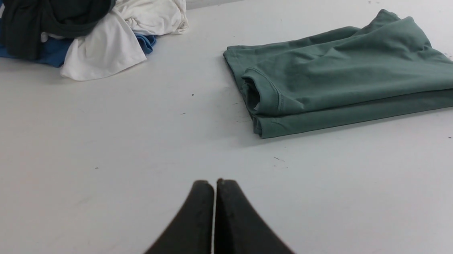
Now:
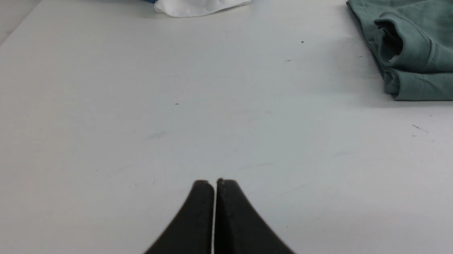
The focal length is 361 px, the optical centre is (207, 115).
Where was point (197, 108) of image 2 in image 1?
[113, 168]
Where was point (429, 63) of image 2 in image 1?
[279, 109]
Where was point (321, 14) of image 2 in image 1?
[205, 66]
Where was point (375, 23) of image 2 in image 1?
[242, 77]
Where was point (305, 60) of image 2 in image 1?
[196, 111]
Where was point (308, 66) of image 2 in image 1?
[198, 117]
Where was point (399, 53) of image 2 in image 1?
[259, 102]
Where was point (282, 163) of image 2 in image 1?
hidden
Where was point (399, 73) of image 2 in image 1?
[260, 119]
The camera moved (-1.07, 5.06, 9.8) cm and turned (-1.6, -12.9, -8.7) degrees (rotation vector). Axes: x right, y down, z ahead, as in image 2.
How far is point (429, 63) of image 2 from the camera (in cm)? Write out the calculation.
Same point in image 1: (279, 109)
Lens distortion: small
Without the rotation = (279, 109) rotated by (1.6, 12.9, 8.7) degrees = (370, 116)
Shift in x = 370 - 429 = -59 px
Pixels from centre = 370 - 207 = 163 px
Depth = (focal length * move right - pixels from centre * move ahead) / shift = (361 * (-1.07) - 163 * 9.8) / (-59) = (-386.27 - 1597.4) / (-59) = -1983.67 / (-59) = 33.6 cm
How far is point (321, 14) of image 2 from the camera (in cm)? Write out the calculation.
Same point in image 1: (205, 66)
Lens distortion: small
Without the rotation = (205, 66) rotated by (1.6, 12.9, 8.7) degrees = (296, 61)
Shift in y = 61 - 14 = 47 px
Pixels from centre = 61 - 115 = -54 px
Depth = (focal length * move down - pixels from centre * move ahead) / shift = (361 * 5.06 - (-54) * 9.8) / 47 = (1826.66 - (-529.2)) / 47 = 2355.86 / 47 = 50.1 cm
